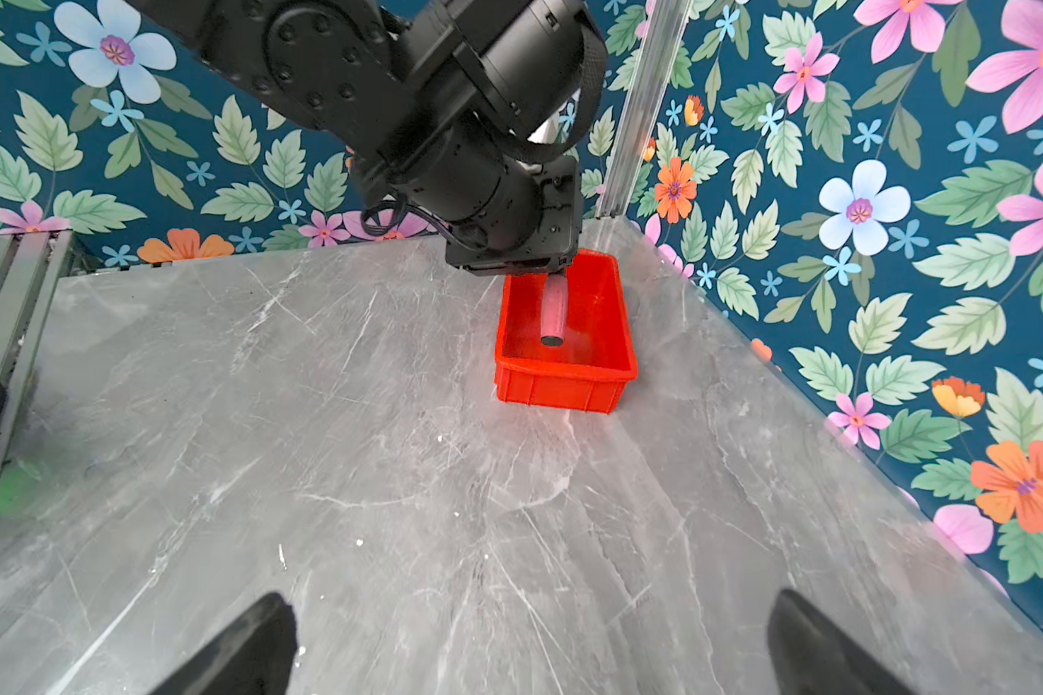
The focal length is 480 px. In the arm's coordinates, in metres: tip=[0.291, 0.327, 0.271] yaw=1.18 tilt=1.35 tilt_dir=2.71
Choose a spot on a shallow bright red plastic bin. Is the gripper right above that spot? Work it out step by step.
Shallow bright red plastic bin: at (577, 373)
Where the gripper would land: below the image
Error right in the image ~ 0.089 m
Error up in the image ~ 0.280 m
Image right, in the arm's axes = (cos(yaw), sin(yaw)) = (cos(1.18), sin(1.18)) = (0.381, 0.925)
Image up, in the arm's axes = (-sin(yaw), cos(yaw)) = (-0.925, 0.381)
Move = error right * image right + error up * image up = 0.089 * (0.381, 0.925) + 0.280 * (-0.925, 0.381) = (-0.225, 0.189) m
New position = tip + move = (0.291, 0.327) + (-0.225, 0.189) = (0.066, 0.516) m
Distance to move = sqrt((-0.225)**2 + 0.189**2) = 0.294 m
Lined up (within 0.02 m)? 0.294 >= 0.02, so no
